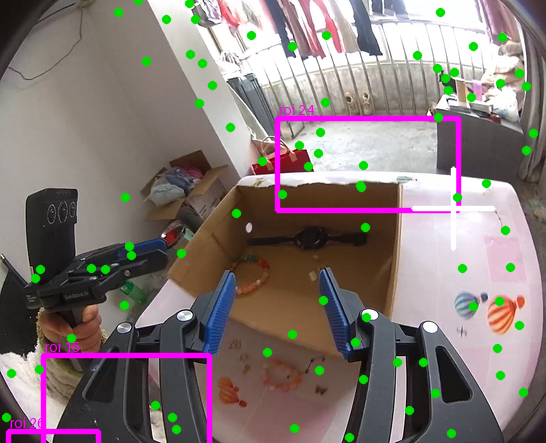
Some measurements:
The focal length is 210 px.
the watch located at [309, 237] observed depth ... 13.6 in
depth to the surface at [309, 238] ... 13.5 in
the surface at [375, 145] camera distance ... 60.8 in
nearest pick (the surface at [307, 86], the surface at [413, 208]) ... The surface at [413, 208]
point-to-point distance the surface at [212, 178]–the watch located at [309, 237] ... 35.9 in
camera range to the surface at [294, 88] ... 82.6 in
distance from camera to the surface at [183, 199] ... 41.9 in
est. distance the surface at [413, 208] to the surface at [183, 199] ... 42.0 in
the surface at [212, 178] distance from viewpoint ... 43.7 in
